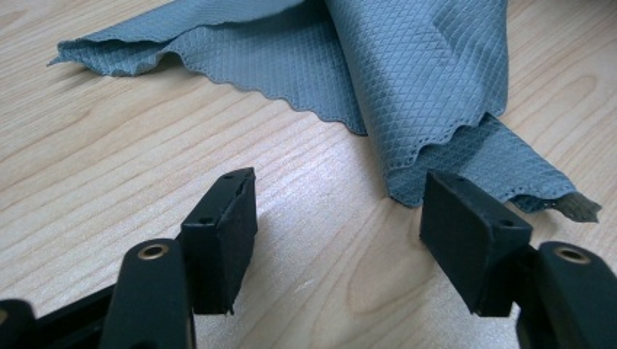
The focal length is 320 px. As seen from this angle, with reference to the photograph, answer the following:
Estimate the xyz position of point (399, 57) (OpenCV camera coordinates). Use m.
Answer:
(0.029, -0.037, 0.099)

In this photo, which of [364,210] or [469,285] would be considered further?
[364,210]

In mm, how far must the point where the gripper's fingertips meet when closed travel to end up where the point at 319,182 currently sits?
8

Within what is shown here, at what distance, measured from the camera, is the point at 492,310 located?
67 millimetres

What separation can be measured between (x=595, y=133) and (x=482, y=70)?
0.069m

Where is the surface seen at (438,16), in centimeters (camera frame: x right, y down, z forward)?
(4.3, -5.2, 10.4)

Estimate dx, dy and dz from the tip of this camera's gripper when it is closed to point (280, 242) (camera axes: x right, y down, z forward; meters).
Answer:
(-0.019, 0.015, -0.008)

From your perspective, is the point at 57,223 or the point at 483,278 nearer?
the point at 483,278

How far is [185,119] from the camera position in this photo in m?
0.132

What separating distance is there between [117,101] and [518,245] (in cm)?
15.4

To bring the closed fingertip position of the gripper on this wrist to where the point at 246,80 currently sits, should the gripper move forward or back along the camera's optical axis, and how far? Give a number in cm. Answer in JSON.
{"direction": "forward", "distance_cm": 2.9}

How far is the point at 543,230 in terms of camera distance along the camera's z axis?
9.6 cm

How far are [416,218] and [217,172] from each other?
0.074 m

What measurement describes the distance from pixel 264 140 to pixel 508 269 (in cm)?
9.2

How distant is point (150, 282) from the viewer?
57mm

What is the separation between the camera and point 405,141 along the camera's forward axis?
90 millimetres

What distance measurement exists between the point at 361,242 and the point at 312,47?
9.7 centimetres

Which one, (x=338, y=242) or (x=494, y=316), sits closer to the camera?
(x=494, y=316)

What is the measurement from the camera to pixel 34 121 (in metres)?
0.132

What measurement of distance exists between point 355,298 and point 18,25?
0.703 ft

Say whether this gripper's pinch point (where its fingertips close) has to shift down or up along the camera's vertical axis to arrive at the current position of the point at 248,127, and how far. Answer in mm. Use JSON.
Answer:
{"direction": "up", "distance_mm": 27}

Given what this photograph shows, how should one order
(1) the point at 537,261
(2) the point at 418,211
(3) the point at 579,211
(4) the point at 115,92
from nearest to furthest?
1. (1) the point at 537,261
2. (3) the point at 579,211
3. (2) the point at 418,211
4. (4) the point at 115,92

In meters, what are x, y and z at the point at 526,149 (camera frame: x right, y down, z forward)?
(0.069, -0.008, 0.099)

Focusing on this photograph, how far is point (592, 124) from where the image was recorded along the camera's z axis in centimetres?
13.0

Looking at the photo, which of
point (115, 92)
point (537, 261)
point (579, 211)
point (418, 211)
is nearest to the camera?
point (537, 261)

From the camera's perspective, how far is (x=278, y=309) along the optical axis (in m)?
0.094

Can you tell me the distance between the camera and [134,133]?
0.422 feet
